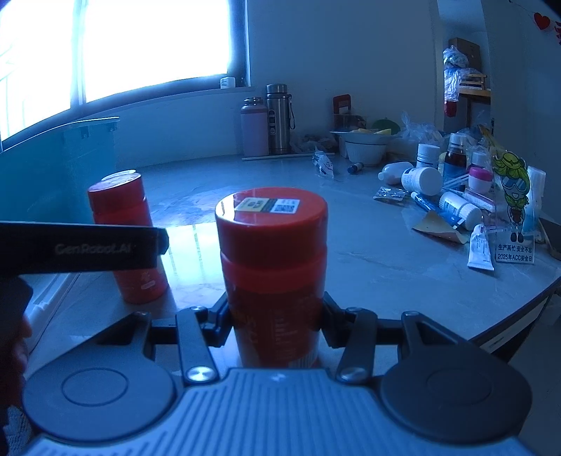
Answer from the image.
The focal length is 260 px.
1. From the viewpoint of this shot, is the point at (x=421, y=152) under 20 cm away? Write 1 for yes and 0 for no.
0
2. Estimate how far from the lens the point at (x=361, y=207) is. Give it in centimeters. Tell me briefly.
The range from the camera to the point at (x=361, y=207) is 39.8 cm.
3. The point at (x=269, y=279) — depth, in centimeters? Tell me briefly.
The point at (x=269, y=279) has a depth from the camera of 9.0 cm.
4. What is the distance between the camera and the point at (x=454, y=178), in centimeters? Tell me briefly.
The estimated depth of the point at (x=454, y=178) from the camera is 40.7 cm.
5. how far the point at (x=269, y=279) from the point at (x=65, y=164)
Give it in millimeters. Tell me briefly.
distance from the point at (x=269, y=279) to the point at (x=65, y=164) is roughly 355 mm
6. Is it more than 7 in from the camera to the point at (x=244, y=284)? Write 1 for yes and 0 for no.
0
